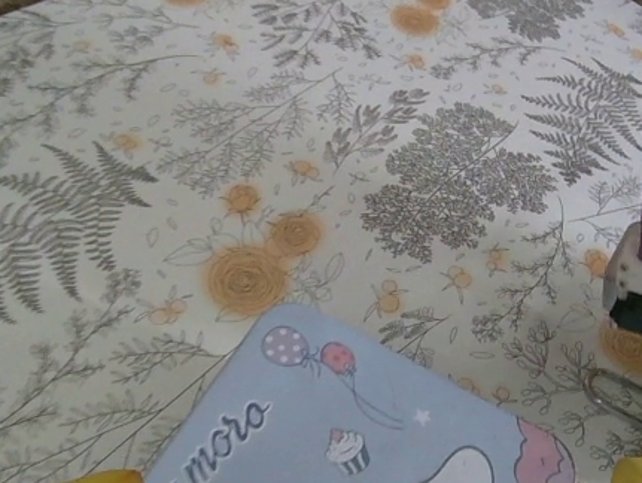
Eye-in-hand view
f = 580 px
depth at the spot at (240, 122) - 38.6 cm
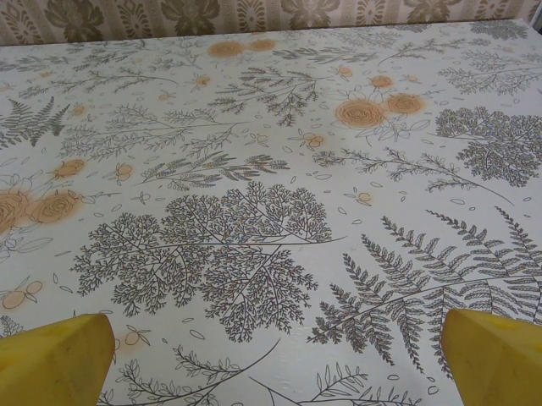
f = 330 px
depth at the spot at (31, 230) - 21.5 cm
